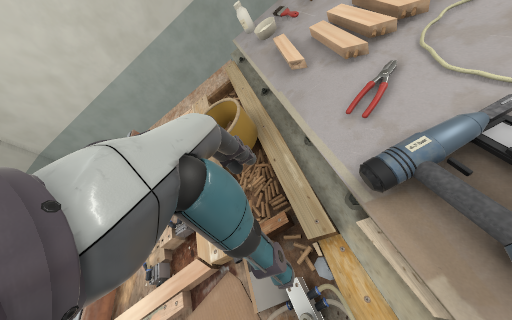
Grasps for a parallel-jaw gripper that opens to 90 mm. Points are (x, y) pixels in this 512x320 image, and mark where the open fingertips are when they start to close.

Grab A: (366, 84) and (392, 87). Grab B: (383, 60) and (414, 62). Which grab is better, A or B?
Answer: A

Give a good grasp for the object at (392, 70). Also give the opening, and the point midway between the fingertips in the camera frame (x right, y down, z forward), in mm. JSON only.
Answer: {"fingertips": [[354, 95], [394, 86]], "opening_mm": 83, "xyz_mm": [291, -170, 453]}

